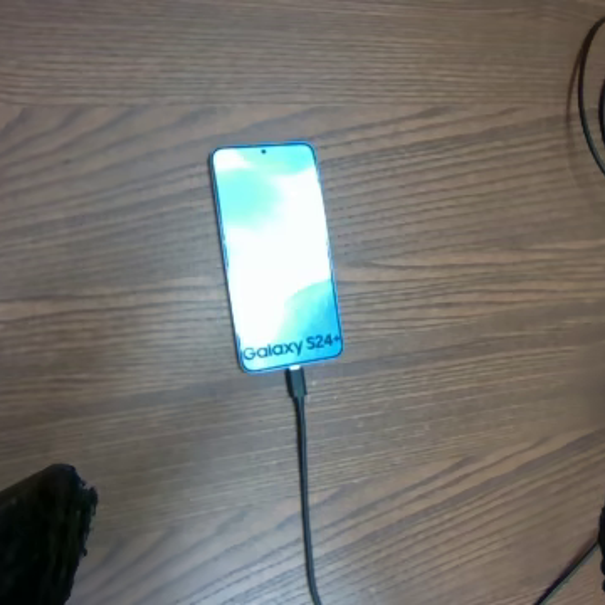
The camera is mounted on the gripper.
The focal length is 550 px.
Along the tool axis, the phone at x=268, y=178 sits beyond the tool tip by 313 millimetres.
Relative to the gripper, the phone at x=268, y=178 is on the left.
